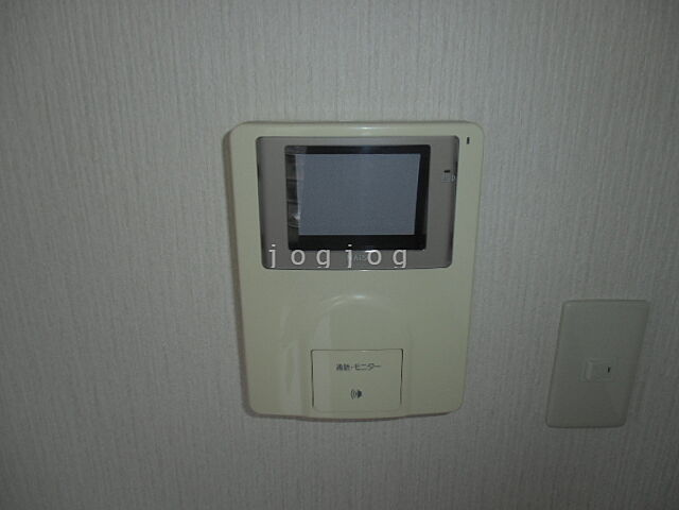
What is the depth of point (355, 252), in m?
0.34
